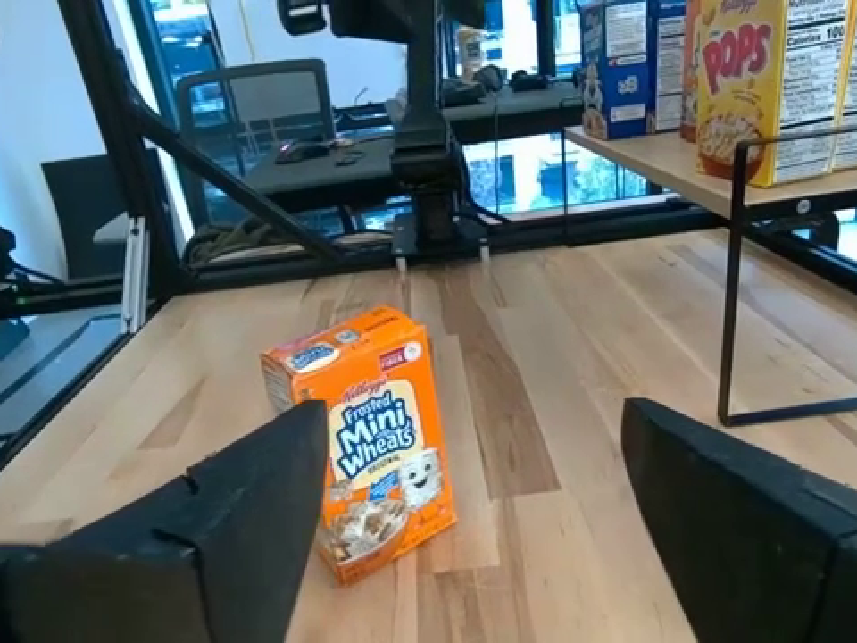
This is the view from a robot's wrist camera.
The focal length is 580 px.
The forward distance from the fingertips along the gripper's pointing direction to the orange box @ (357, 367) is 150 mm.
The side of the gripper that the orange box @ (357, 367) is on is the left.
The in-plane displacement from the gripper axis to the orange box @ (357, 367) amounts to 43 mm to the left and 59 mm down.
